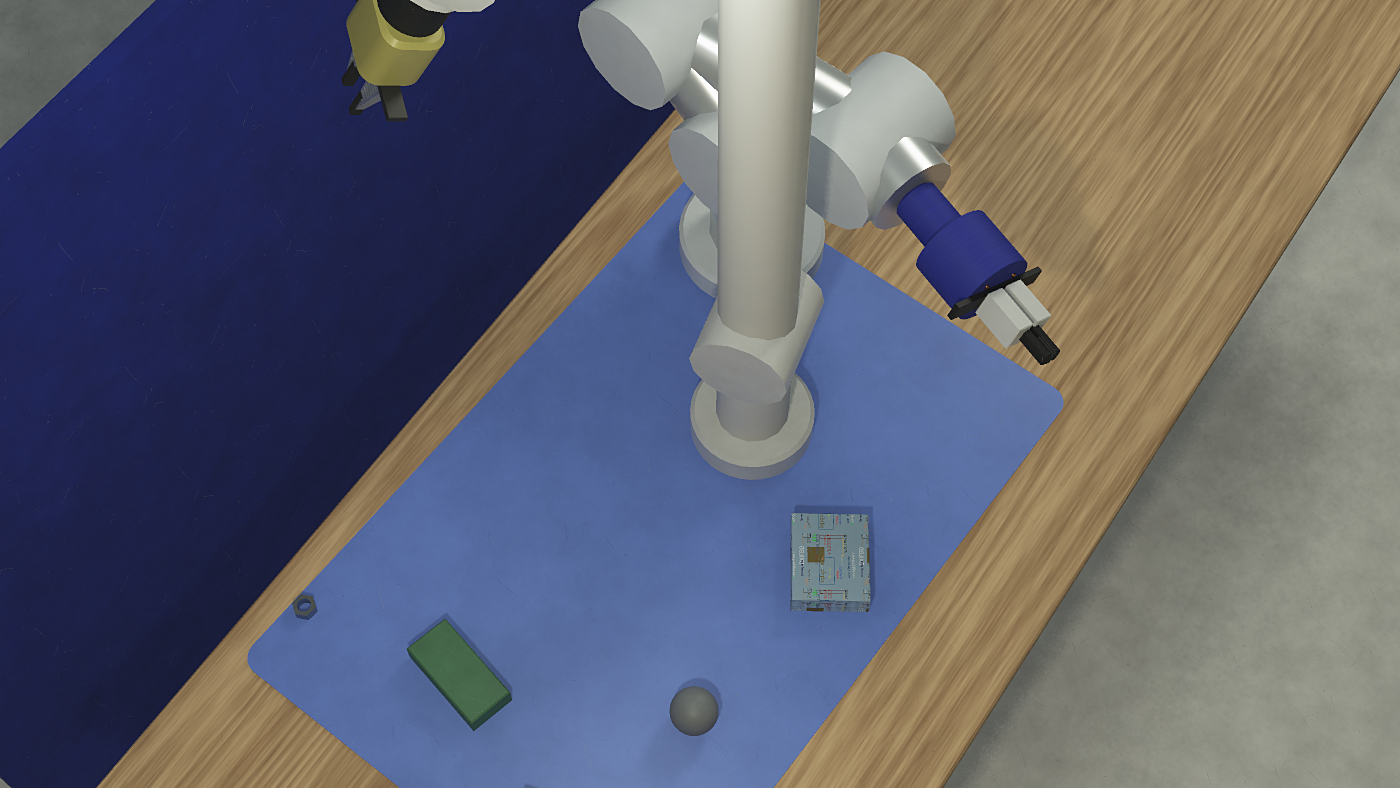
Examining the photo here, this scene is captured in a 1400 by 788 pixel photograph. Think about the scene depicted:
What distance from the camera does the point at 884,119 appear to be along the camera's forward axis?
1655 mm

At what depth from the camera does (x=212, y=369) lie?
2.017m

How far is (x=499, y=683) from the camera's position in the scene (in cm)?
165.9

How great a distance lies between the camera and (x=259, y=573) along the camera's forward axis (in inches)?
93.77

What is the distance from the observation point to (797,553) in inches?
67.45

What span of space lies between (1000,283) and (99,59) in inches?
31.23

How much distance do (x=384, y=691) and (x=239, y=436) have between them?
570 millimetres

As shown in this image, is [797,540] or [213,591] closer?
[797,540]

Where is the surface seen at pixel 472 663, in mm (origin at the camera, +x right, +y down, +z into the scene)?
(-200, 236, 1667)

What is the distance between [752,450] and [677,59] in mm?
363

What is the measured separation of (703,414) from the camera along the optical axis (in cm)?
177.1

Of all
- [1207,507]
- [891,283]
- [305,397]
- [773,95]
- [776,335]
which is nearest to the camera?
[773,95]

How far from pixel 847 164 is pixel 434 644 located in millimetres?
554

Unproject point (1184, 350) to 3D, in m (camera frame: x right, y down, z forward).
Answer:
(0.471, -0.042, 1.848)

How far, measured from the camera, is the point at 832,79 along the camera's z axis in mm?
1675

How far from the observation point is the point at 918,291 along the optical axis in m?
1.879

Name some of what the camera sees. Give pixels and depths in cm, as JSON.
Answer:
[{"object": "block", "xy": [459, 674], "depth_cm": 166.2}, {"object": "nut", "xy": [304, 600], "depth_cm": 171.3}]
